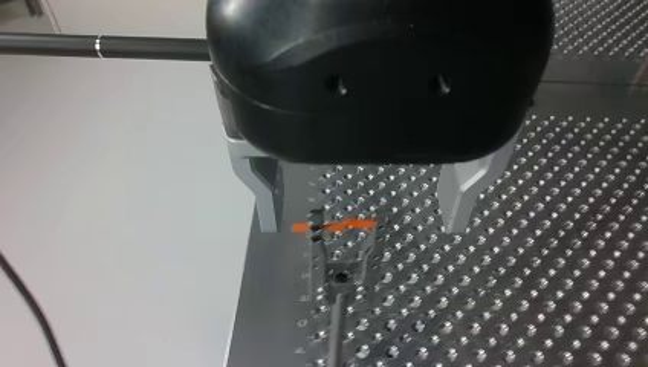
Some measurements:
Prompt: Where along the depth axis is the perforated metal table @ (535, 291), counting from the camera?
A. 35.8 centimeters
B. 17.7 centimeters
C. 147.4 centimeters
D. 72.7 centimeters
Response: A.

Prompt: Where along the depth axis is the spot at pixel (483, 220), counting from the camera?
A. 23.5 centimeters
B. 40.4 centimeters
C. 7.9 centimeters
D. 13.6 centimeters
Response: B.

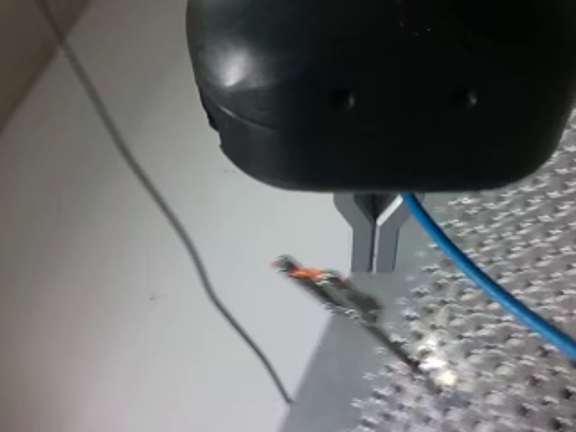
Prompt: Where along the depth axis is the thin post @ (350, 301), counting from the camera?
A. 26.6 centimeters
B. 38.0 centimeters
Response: A.

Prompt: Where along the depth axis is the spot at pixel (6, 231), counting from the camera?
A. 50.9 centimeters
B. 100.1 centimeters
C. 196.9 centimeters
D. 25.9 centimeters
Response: C.

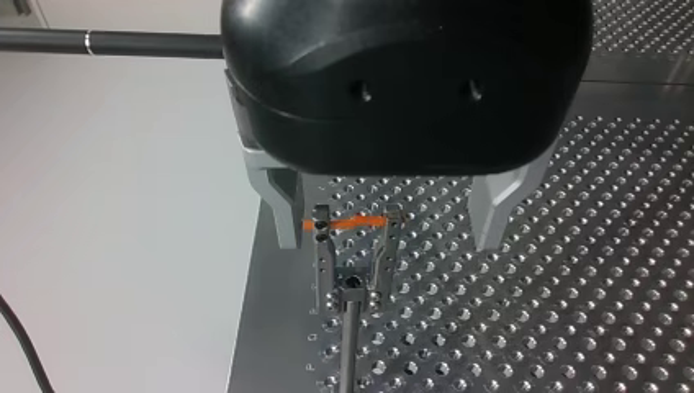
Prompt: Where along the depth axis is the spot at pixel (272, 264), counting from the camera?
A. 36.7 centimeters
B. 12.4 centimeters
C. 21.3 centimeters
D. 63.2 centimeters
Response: A.

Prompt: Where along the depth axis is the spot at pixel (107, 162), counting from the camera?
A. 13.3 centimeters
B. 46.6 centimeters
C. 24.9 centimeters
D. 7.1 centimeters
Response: B.

